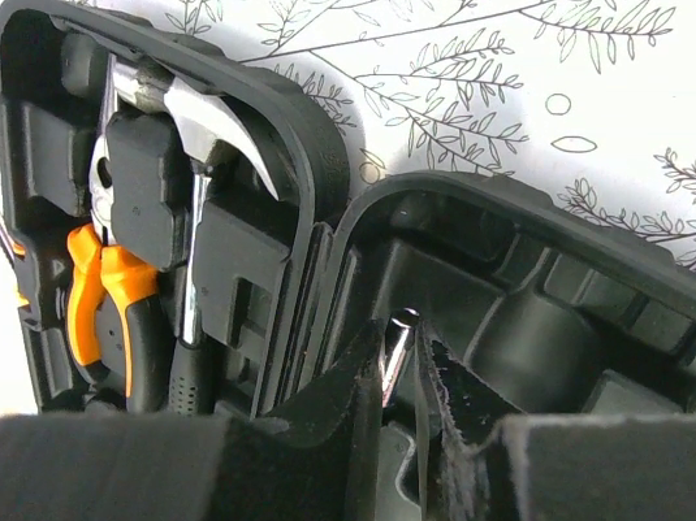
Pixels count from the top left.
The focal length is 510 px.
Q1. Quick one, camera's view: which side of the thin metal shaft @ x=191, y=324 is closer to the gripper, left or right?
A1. right

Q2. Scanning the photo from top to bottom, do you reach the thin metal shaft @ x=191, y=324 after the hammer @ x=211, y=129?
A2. yes

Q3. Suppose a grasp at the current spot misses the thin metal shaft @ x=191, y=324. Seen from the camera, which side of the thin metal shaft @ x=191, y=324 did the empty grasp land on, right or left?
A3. right

